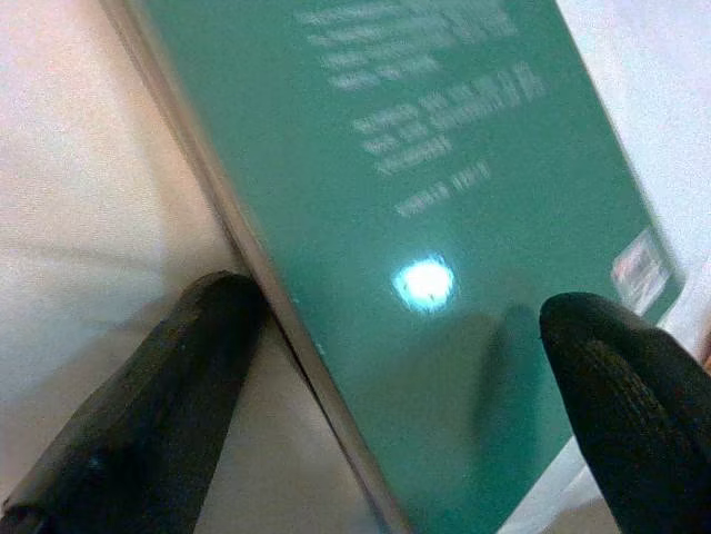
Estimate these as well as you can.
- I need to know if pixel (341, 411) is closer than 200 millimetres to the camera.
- Yes.
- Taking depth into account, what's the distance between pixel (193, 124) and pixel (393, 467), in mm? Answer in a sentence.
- Taking depth into account, pixel (193, 124) and pixel (393, 467) are 74 millimetres apart.
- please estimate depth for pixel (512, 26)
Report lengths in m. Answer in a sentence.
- The camera sees pixel (512, 26) at a depth of 0.130 metres.
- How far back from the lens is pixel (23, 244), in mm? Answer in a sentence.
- The camera is separated from pixel (23, 244) by 80 millimetres.
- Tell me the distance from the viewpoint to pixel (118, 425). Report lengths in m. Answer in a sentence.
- Pixel (118, 425) has a depth from the camera of 0.059 metres.
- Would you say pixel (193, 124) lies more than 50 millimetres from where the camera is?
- Yes.
